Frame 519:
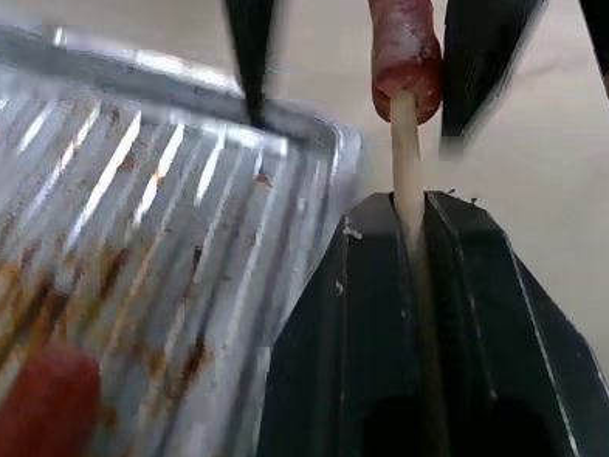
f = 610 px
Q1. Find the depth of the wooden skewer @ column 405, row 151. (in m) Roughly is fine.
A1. 0.10 metres

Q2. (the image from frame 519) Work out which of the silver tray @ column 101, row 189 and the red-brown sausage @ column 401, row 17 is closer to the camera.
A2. the red-brown sausage

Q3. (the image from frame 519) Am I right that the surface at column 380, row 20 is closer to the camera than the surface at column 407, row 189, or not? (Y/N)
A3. N

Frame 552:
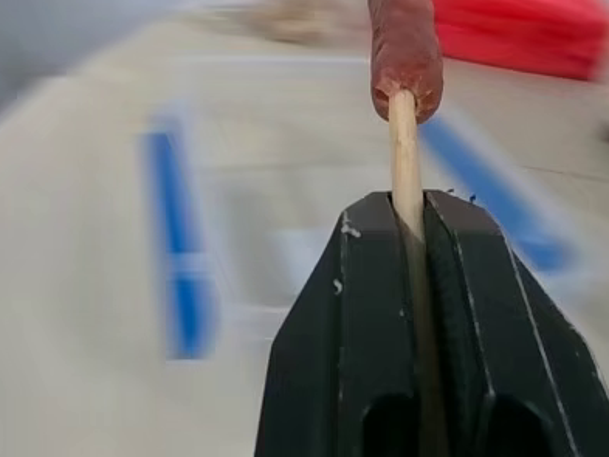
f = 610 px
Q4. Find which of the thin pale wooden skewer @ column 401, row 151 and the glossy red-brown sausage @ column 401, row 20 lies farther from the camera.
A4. the glossy red-brown sausage

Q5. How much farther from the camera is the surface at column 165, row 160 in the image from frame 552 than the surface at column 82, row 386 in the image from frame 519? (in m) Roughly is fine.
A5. 0.16 metres

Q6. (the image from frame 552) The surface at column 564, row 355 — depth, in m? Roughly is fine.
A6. 0.06 metres

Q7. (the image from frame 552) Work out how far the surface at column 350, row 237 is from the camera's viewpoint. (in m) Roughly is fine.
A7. 0.07 metres

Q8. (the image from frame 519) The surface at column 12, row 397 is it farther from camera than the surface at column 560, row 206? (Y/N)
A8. N

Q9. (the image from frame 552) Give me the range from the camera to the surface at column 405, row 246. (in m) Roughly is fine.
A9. 0.07 metres

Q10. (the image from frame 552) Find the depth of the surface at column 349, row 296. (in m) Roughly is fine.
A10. 0.07 metres

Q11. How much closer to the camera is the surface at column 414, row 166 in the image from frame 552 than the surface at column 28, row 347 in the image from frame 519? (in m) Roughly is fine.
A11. 0.05 metres

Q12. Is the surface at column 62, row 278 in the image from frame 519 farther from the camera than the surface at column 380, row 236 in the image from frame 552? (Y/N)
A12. Y

